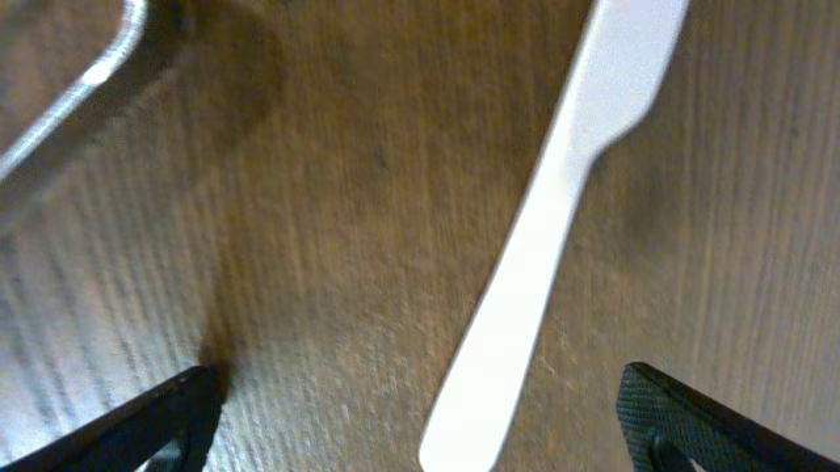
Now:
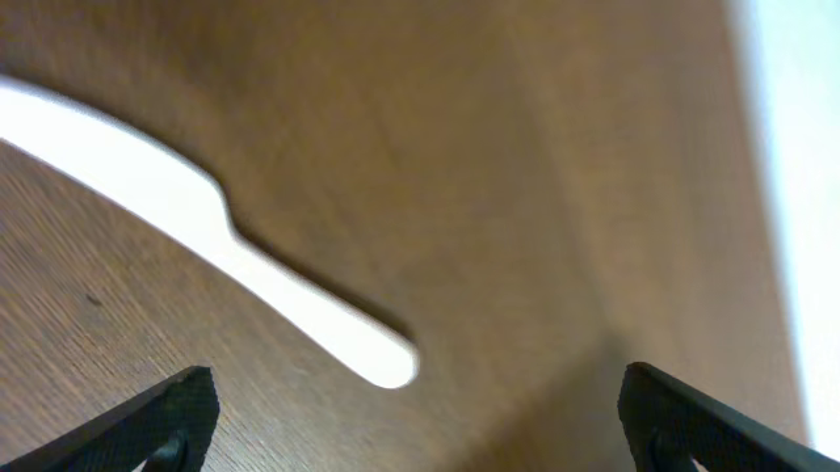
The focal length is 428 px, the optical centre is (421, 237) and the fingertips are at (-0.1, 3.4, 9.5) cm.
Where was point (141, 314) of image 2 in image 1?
[423, 203]
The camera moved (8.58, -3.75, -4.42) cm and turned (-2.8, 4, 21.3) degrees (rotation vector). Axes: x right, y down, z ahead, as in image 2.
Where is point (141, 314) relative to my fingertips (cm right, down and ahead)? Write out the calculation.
In image 1: (423, 203)
Lens distortion: small
With the camera's turn undone = (423, 203) rotated by (2.8, -4, -21.3) degrees = (377, 189)
Parallax in x = 377 − 141 = 236 px
Pixels from centre = 377 − 421 = -44 px
Depth = (focal length × move right − pixels from centre × move ahead) ÷ parallax = (428 × 8.58 − (-44) × (-4.42)) ÷ 236 = (3672.24 − 194.48) ÷ 236 = 3477.76 ÷ 236 = 14.7 cm
Right of the camera ≈ -9.8 cm
Down from the camera ≈ 2.7 cm
Offset = (right, down, depth) − fingertips = (-9.8, 2.7, 14.7) − (-0.1, 3.4, 9.5) = (-9.7, -0.7, 5.2) cm
If I closed now, would that point be between the fingertips? no
